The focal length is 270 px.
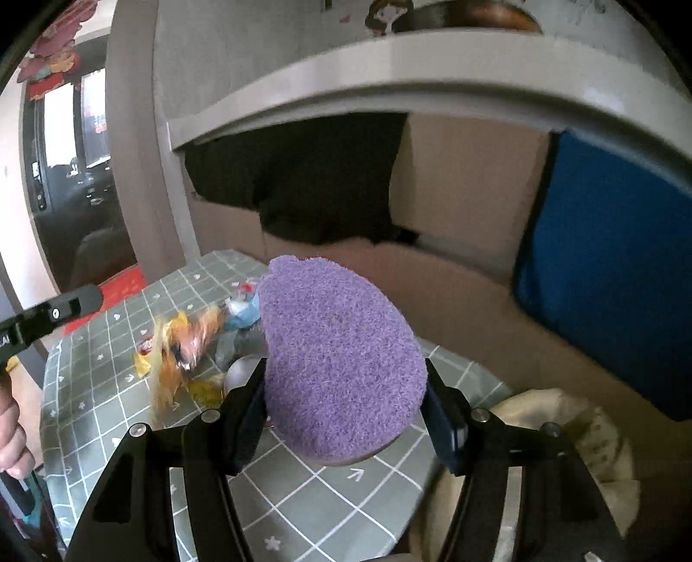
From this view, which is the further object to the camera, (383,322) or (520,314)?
(520,314)

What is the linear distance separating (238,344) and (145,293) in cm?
33.5

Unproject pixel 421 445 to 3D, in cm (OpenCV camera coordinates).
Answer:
(7.1, 14.1, 20.9)

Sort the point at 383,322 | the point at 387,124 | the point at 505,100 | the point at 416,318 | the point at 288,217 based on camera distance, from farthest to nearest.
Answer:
1. the point at 288,217
2. the point at 416,318
3. the point at 387,124
4. the point at 505,100
5. the point at 383,322

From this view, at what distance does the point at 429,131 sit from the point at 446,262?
0.136 meters

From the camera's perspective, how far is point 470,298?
0.261 meters

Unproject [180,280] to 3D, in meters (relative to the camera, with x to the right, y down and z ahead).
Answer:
(-0.337, -0.025, 0.473)

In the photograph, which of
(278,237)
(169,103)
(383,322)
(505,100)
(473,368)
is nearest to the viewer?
(383,322)

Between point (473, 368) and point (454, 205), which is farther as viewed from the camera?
point (473, 368)

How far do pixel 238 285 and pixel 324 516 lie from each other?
39.6cm

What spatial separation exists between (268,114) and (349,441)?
0.433m

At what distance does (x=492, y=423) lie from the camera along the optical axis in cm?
6.7

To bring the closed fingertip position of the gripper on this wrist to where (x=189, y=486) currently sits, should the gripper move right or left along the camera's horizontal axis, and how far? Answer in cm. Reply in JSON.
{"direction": "left", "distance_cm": 3.8}

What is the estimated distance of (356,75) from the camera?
197mm

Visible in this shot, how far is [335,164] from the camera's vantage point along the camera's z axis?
0.277 m

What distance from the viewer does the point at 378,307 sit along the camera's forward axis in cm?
11.5

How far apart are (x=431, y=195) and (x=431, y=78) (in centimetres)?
11.7

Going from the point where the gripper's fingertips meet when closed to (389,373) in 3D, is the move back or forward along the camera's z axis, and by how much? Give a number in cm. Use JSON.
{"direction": "back", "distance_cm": 3.5}

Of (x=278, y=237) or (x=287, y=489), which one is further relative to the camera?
(x=278, y=237)

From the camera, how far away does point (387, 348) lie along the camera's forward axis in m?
0.101

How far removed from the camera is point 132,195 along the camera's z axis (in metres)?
0.617

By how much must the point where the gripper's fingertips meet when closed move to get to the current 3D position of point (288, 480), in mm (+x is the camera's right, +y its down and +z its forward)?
(-49, 125, 55)

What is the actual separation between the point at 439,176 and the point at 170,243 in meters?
0.873

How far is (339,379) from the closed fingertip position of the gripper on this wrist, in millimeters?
37

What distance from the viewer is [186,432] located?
0.202ft

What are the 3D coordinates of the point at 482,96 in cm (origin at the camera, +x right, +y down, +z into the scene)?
(11.9, -16.9, 15.9)

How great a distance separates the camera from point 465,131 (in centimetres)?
18.5
